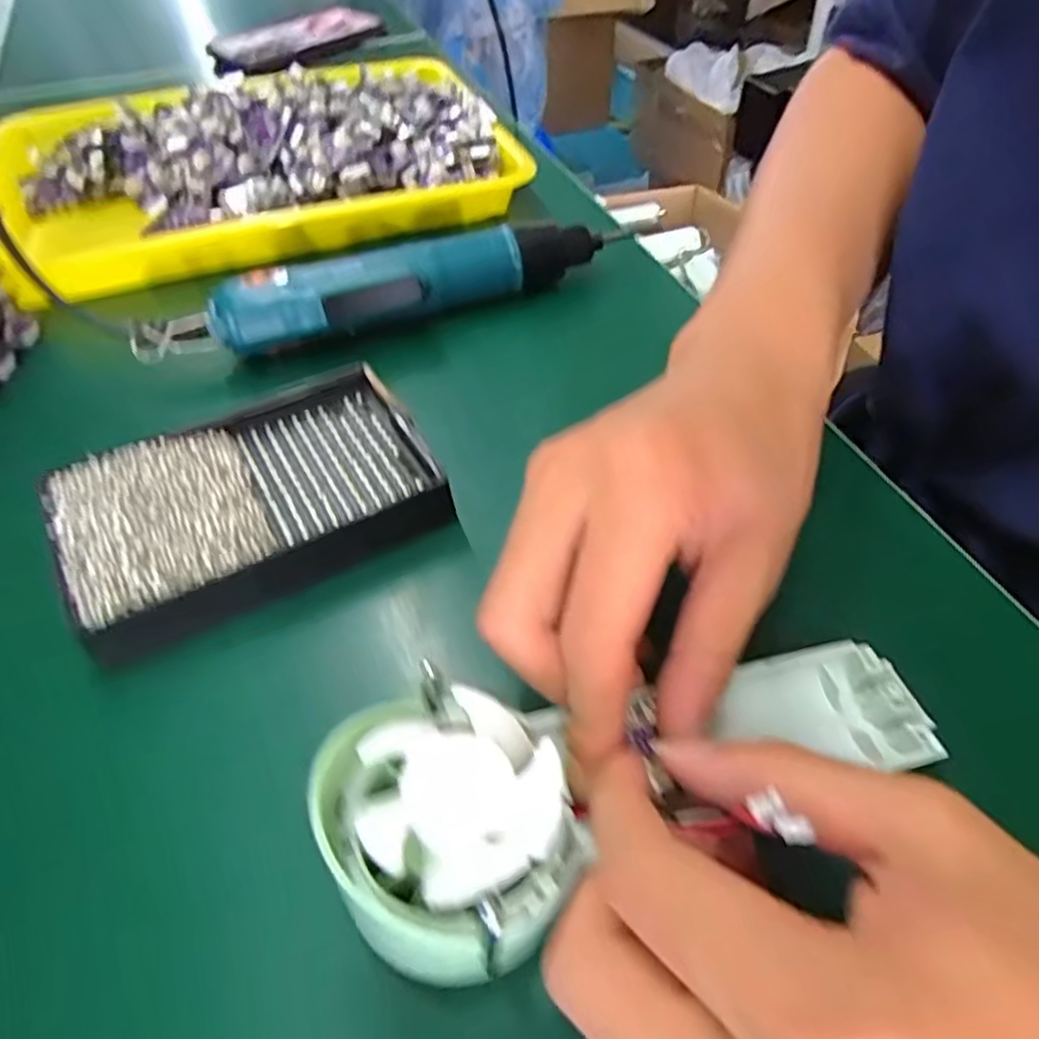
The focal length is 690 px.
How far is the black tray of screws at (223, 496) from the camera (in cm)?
27.3
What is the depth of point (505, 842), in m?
0.18
